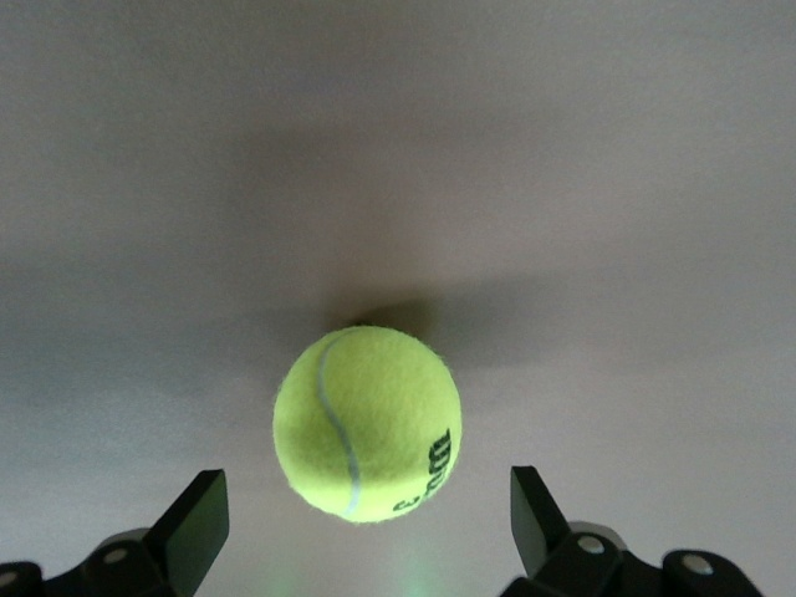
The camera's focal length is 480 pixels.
Judging by the image, how wide do you think the yellow-green tennis ball is?
Answer:
For the yellow-green tennis ball, the width is 5.7cm.
Find the distance between the yellow-green tennis ball and the camera.
Answer:
The distance from the camera to the yellow-green tennis ball is 13.5cm.
